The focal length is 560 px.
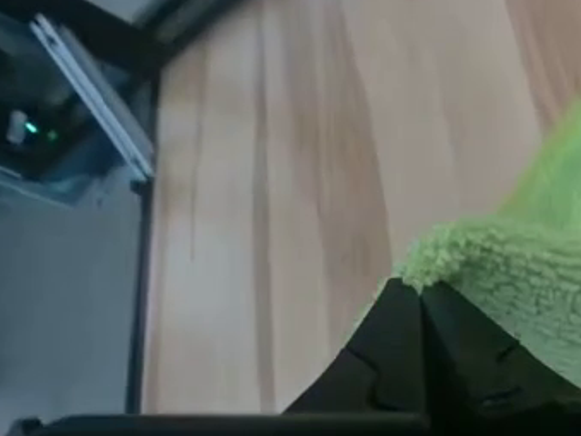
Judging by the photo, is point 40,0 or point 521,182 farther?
point 40,0

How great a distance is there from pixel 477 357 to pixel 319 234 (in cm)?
24.8

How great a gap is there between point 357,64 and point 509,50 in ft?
0.33

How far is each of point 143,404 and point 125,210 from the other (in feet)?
0.56

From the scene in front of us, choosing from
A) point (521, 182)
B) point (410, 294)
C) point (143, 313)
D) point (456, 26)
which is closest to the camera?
point (410, 294)

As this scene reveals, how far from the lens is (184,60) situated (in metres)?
0.50

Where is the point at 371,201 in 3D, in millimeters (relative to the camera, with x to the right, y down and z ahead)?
(43, -9, 295)

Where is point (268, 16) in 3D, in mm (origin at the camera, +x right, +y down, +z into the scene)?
(-16, -152, 421)

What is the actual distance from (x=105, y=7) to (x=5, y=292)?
2511mm

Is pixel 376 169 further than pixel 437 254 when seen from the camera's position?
Yes

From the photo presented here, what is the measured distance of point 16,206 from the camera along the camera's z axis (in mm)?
2889

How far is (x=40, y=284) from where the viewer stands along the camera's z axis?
241.3 cm

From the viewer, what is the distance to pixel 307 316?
30.9cm

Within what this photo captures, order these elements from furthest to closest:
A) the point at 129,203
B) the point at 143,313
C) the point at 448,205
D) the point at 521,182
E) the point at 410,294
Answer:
1. the point at 129,203
2. the point at 143,313
3. the point at 448,205
4. the point at 521,182
5. the point at 410,294

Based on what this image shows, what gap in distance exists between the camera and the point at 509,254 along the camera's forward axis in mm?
110

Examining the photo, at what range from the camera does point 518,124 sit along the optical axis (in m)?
0.24

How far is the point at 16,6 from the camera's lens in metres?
0.46

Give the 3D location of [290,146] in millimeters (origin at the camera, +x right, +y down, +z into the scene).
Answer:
(1, -45, 358)

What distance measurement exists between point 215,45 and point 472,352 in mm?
436

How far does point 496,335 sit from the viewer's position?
7.7 centimetres

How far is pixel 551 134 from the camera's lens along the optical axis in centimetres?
22.5

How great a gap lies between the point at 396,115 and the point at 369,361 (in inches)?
9.56

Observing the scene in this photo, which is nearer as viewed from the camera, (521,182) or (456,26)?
(521,182)
